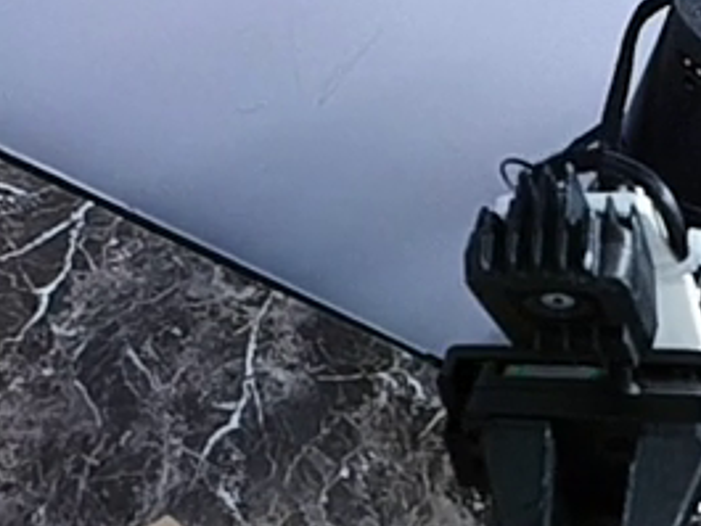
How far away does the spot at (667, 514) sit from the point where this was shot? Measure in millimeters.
204
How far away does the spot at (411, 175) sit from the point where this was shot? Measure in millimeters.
755
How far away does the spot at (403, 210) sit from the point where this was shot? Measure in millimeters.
773
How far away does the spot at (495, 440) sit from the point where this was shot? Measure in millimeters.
234
